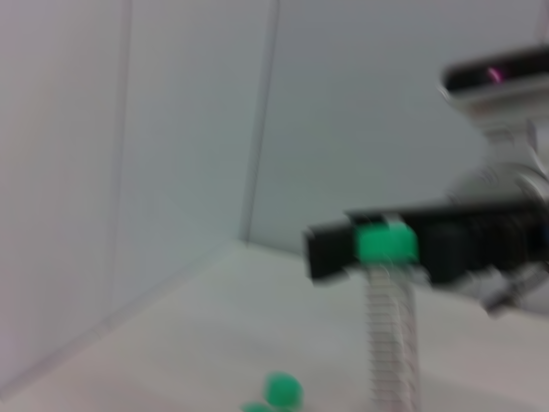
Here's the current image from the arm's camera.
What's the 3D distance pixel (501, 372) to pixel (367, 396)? It's about 18.8 cm.
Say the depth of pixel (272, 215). Its depth is about 86.5 cm.
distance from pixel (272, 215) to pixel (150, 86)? The distance is about 39.0 cm.
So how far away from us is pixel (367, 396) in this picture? 50.6 cm from the camera.
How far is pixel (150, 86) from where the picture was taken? It's 51.9 cm away.
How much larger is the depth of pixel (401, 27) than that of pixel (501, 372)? Close to 14.5 cm.
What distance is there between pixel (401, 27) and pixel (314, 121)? approx 18.1 cm
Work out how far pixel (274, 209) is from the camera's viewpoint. Looks like 86.1 cm.
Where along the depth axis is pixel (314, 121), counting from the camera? Looks like 80.9 cm.
